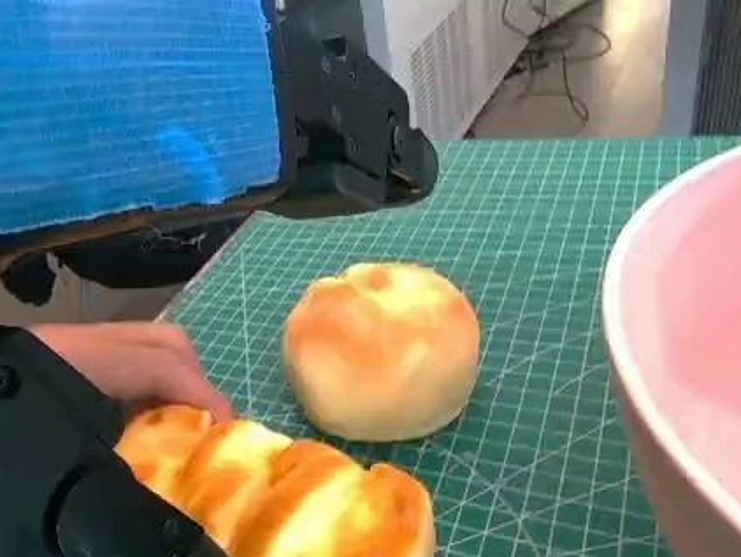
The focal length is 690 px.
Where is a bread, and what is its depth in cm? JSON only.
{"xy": [381, 336], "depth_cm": 23.4}
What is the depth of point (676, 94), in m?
1.262
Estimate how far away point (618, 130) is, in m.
1.857
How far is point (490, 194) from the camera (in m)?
0.394
